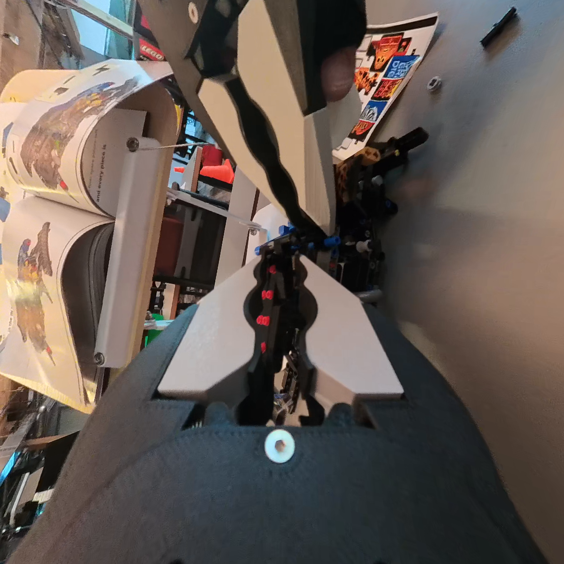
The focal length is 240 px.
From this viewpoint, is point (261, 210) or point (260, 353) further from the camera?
point (261, 210)

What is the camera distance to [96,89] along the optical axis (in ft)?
0.643

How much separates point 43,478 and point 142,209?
2110mm

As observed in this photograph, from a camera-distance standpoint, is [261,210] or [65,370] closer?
[65,370]

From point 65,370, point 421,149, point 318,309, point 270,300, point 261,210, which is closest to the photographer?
point 318,309

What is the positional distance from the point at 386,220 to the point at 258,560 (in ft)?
0.638

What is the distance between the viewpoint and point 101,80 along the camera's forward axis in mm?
207

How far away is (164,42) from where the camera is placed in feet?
0.392

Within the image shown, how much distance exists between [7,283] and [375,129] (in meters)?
0.384

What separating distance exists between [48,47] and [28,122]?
7341mm

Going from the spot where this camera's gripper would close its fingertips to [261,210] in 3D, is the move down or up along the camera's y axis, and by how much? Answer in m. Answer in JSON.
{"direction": "up", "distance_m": 0.103}

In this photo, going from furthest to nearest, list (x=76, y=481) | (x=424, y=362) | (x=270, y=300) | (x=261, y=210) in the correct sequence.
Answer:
(x=261, y=210) → (x=270, y=300) → (x=424, y=362) → (x=76, y=481)

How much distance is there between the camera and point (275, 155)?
13.5 cm

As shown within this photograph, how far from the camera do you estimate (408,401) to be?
61 mm

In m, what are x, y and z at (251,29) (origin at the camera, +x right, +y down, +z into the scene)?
(-0.012, -0.097, 0.090)

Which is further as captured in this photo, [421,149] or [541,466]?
[421,149]

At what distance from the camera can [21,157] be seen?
20.6 centimetres

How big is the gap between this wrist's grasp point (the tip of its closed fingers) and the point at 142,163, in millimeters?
157

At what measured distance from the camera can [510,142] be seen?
125 mm

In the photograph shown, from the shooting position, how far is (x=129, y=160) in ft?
0.653

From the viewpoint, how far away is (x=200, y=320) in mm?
87

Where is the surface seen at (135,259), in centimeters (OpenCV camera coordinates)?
(-13.4, -2.1, 21.7)

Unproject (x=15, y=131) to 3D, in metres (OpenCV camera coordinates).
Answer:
(-0.237, -0.133, 0.210)

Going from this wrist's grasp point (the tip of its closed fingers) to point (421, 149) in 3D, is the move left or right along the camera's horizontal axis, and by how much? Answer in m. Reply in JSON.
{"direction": "right", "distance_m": 0.099}

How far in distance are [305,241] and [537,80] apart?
0.140 meters

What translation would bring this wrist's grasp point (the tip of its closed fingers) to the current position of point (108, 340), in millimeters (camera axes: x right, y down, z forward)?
(-155, 68, 61)

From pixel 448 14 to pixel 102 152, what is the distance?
0.291 meters
